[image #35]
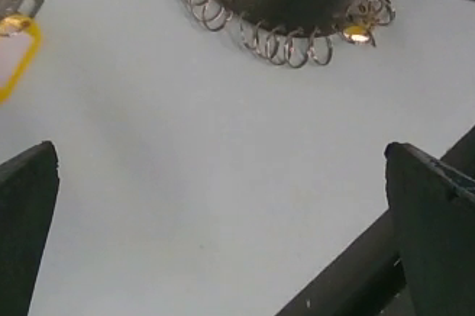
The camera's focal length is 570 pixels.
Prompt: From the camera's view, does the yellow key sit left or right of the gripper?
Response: Left.

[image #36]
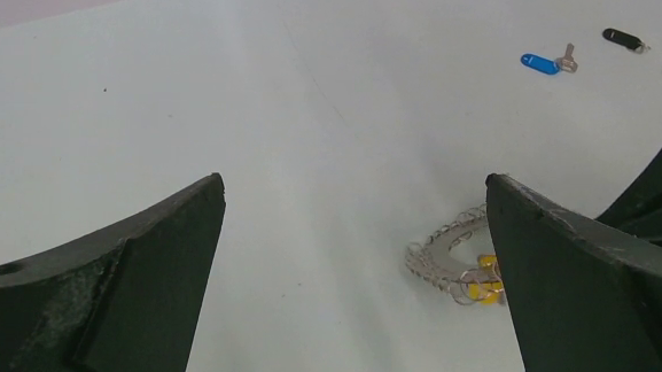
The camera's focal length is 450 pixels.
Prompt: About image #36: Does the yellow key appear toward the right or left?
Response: Right.

